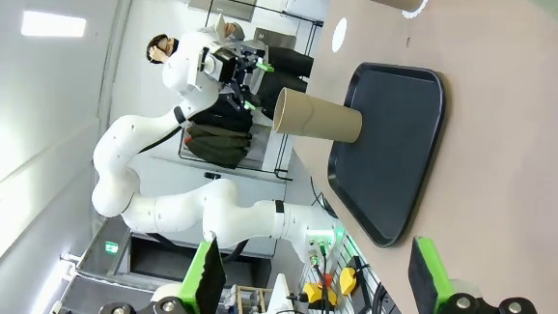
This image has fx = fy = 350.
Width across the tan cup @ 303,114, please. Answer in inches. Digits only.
2.7

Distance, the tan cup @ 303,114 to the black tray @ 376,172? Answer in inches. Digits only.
6.4

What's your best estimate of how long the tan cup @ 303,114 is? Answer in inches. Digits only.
6.6

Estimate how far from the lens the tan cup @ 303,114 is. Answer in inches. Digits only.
24.2

